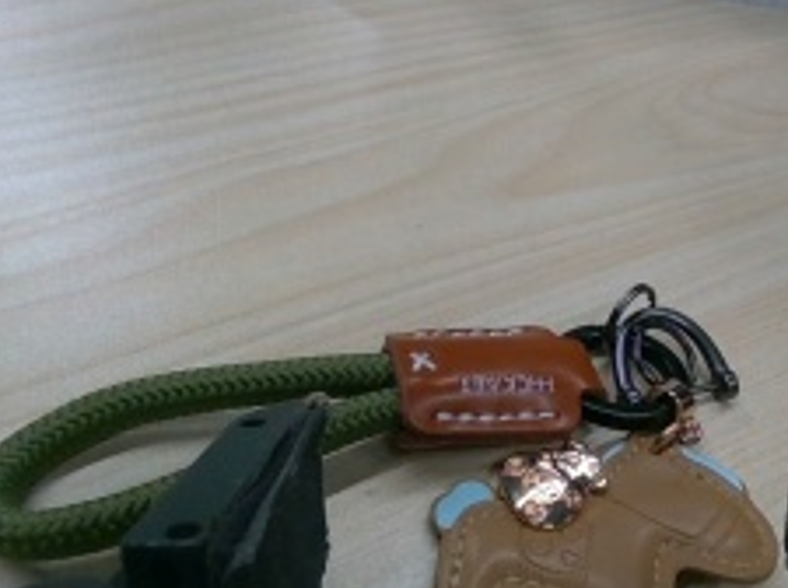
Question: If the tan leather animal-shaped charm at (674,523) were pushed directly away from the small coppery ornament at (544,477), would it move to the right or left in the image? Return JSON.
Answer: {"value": "right"}

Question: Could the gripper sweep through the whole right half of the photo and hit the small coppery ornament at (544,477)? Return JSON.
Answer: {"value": "yes"}

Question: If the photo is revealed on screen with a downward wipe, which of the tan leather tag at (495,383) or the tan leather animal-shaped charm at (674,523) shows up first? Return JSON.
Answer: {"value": "the tan leather tag"}

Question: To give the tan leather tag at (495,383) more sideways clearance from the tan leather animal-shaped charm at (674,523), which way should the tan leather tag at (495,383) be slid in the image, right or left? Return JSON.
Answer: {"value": "left"}

